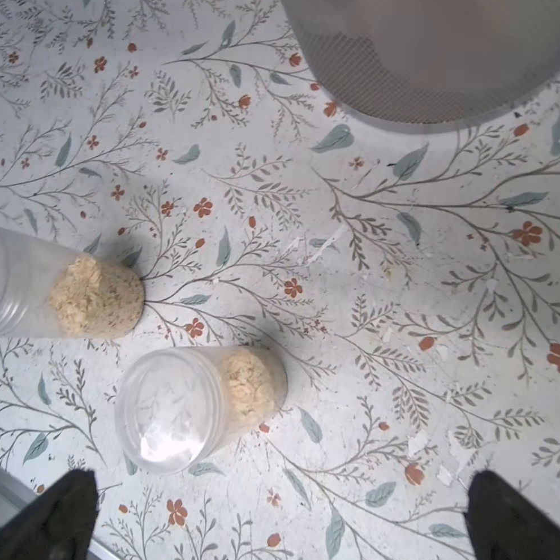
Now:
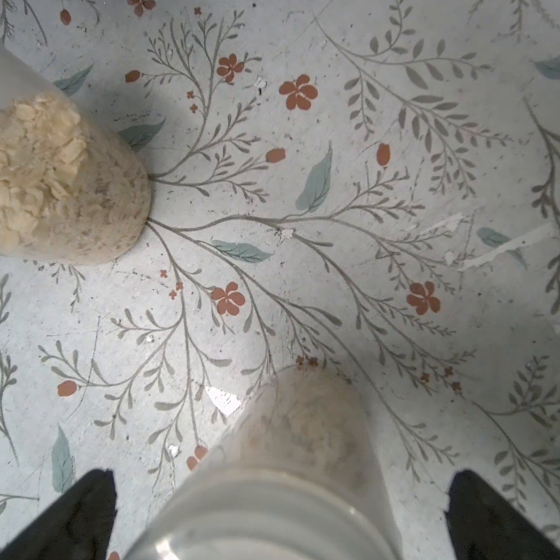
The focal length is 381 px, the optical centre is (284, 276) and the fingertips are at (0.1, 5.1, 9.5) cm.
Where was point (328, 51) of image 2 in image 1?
[212, 182]
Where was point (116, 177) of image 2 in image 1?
[119, 283]
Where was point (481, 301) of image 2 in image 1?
[322, 278]
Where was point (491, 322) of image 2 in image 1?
[330, 287]
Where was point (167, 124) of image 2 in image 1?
[143, 248]
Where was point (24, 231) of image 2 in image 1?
[81, 320]
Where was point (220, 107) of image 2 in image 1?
[167, 230]
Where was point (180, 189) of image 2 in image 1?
[157, 279]
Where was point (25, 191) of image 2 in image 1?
[79, 302]
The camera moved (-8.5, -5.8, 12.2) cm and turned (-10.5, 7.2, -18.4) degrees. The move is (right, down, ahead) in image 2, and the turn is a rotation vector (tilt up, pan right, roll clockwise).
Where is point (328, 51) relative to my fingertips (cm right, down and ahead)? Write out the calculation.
Same point in image 1: (212, 182)
Lens distortion: small
With the camera's turn undone = (212, 182) rotated by (10.5, -7.2, 18.4) degrees = (204, 72)
Parallax in x = 204 - 328 = -124 px
Pixels from centre = 204 - 284 = -80 px
Depth = (focal length * move right - pixels from centre * move ahead) / parallax = (381 * (-8.5) - (-80) * 12.2) / (-124) = (-3238.5 - (-976)) / (-124) = -2262.5 / (-124) = 18.2 cm
Right of the camera ~ 2.1 cm
Down from the camera ~ -10.0 cm
From the fingertips = (right, down, depth) - fingertips = (2.1, -10.0, 18.2) - (0.1, 5.1, 9.5) = (2.0, -15.1, 8.7) cm
Between the fingers? no
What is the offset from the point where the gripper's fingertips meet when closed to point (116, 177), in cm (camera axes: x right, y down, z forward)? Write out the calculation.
Same point in image 1: (119, 283)
Lens distortion: small
With the camera's turn undone = (119, 283) rotated by (10.5, -7.2, 18.4) degrees = (72, 146)
Parallax in x = 72 - 116 = -44 px
Pixels from centre = 72 - 284 = -212 px
Depth = (focal length * move right - pixels from centre * move ahead) / parallax = (381 * (-8.5) - (-212) * 12.2) / (-44) = (-3238.5 - (-2586.4)) / (-44) = -652.1 / (-44) = 14.8 cm
Right of the camera ~ -6.5 cm
Down from the camera ~ -3.6 cm
From the fingertips = (right, down, depth) - fingertips = (-6.5, -3.6, 14.8) - (0.1, 5.1, 9.5) = (-6.6, -8.7, 5.3) cm
Between the fingers? no
